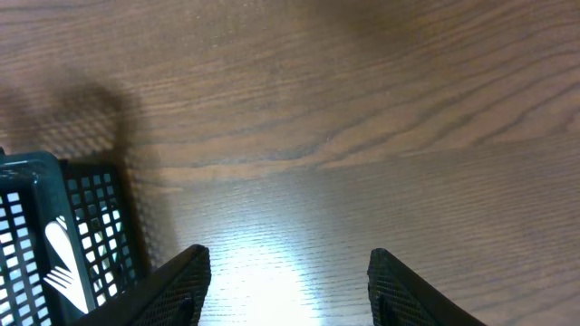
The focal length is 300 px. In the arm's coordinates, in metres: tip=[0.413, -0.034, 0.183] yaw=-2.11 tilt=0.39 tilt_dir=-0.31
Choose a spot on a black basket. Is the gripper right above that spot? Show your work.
Black basket: at (34, 194)
Where the gripper would land: (306, 187)
Gap right in the image ≈ -0.287 m
Gap up in the image ≈ -0.013 m
Image right, in the arm's axes = (cos(yaw), sin(yaw)) = (cos(-2.11), sin(-2.11)) = (-0.513, -0.858)
Image up, in the arm's axes = (-sin(yaw), cos(yaw)) = (0.858, -0.513)
Move = gap right * image right + gap up * image up = -0.287 * (-0.513, -0.858) + (-0.013) * (0.858, -0.513) = (0.136, 0.253) m
Goal = tip + move = (0.413, -0.034) + (0.136, 0.253) = (0.549, 0.219) m
Distance to move = sqrt(0.136^2 + 0.253^2) = 0.287 m
Lined up (within 0.02 m)? 0.287 >= 0.02, so no
